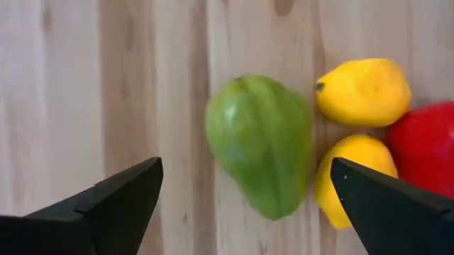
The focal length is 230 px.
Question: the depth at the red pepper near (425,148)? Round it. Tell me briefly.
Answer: Somewhere near 15 centimetres.

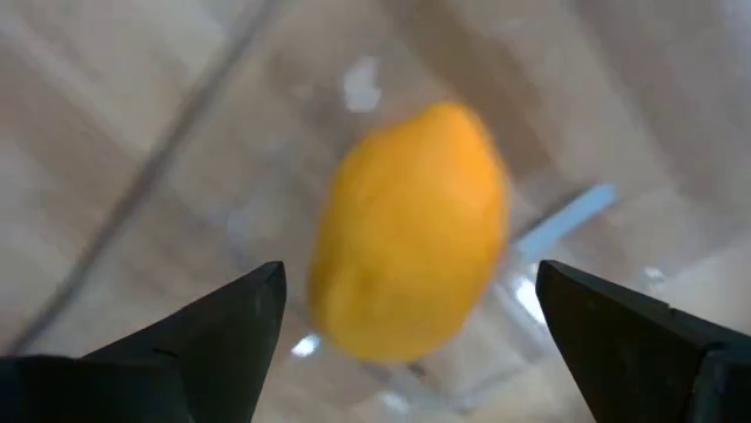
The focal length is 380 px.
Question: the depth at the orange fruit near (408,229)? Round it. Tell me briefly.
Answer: Somewhere near 9 centimetres.

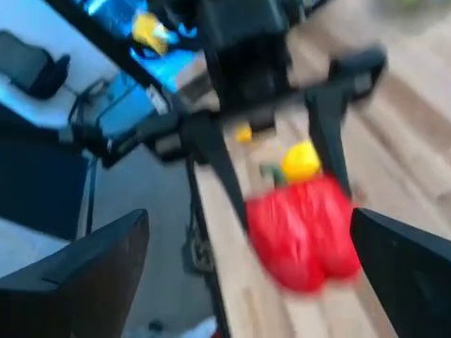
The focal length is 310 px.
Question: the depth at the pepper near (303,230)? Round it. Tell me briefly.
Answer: Somewhere near 18 centimetres.

